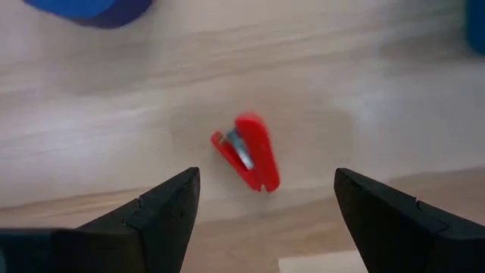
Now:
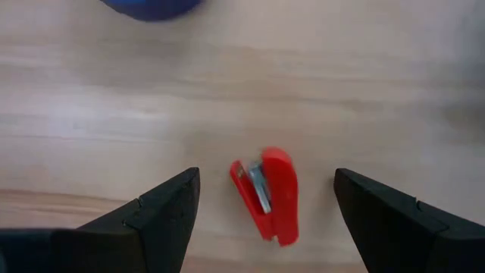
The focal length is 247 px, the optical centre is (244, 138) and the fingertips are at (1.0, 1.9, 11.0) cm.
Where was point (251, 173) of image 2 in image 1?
[230, 138]
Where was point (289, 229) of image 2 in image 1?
[271, 175]
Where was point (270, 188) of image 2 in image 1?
[247, 145]
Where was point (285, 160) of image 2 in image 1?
[255, 120]
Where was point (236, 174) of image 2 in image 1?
[218, 142]
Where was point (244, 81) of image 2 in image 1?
[206, 62]
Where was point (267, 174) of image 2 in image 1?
[242, 134]
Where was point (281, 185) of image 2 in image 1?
[256, 140]
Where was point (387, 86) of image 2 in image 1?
[330, 39]
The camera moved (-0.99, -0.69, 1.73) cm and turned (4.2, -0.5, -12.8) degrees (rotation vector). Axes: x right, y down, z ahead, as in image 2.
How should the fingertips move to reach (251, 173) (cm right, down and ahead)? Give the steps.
Same point in image 1: (230, 138)
Lens distortion: small
With the camera's turn undone = (230, 138) rotated by (-4.2, 0.5, 12.8) degrees = (230, 153)
Shift in x = 230 - 251 = -21 px
Pixels from centre = 230 - 244 = -14 px
Depth = (focal length * move right - pixels from centre * move ahead) / shift = (247 * (-0.99) - (-14) * 1.73) / (-21) = (-244.53 - (-24.22)) / (-21) = -220.31 / (-21) = 10.5 cm
Right of the camera = (x - centre x) * depth / focal length = (251 - 244) * 10.5 / 247 = 0.3 cm
Down from the camera = (y - centre y) * depth / focal length = (173 - 138) * 10.5 / 247 = 1.5 cm
Offset = (right, down, depth) - fingertips = (0.3, 1.5, 10.5) - (1.0, 1.9, 11.0) = (-0.7, -0.4, -0.5) cm
If I closed now, would that point be between the fingertips? yes
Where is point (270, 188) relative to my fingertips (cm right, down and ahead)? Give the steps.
Same point in image 1: (247, 145)
Lens distortion: small
With the camera's turn undone = (247, 145) rotated by (-4.2, 0.5, 12.8) degrees = (246, 164)
Shift in x = 246 - 270 = -24 px
Pixels from centre = 246 - 244 = 2 px
Depth = (focal length * move right - pixels from centre * move ahead) / shift = (247 * (-0.99) - 2 * 1.73) / (-24) = (-244.53 - 3.46) / (-24) = -247.99 / (-24) = 10.3 cm
Right of the camera = (x - centre x) * depth / focal length = (270 - 244) * 10.3 / 247 = 1.1 cm
Down from the camera = (y - centre y) * depth / focal length = (188 - 138) * 10.3 / 247 = 2.1 cm
Offset = (right, down, depth) - fingertips = (1.1, 2.1, 10.3) - (1.0, 1.9, 11.0) = (0.1, 0.2, -0.7) cm
If I closed now, would that point be between the fingertips? yes
